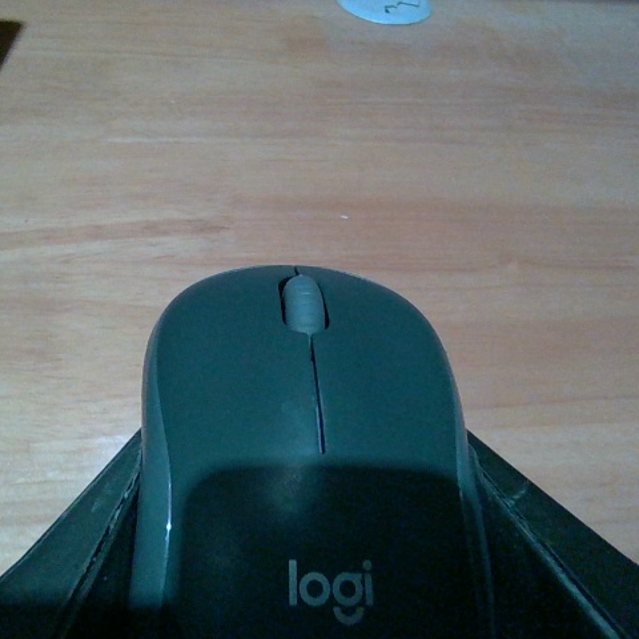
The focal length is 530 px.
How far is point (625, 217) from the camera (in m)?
0.262
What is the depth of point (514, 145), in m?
0.291
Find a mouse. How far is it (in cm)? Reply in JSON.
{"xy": [309, 493], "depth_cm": 7.3}
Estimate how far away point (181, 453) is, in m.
0.077
